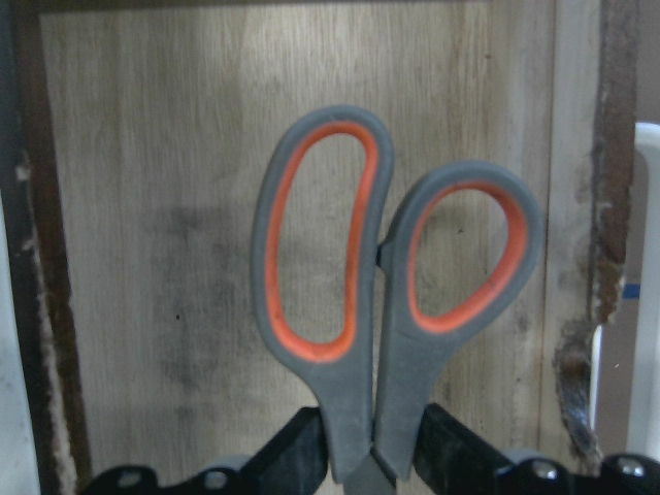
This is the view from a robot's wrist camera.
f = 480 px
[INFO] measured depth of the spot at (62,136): 0.20 meters
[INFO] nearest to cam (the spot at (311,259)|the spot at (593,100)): the spot at (593,100)
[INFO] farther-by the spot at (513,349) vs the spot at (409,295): 0.06 meters
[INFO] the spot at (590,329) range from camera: 0.15 meters
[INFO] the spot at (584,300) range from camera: 0.15 meters
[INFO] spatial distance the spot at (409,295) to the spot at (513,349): 0.08 meters
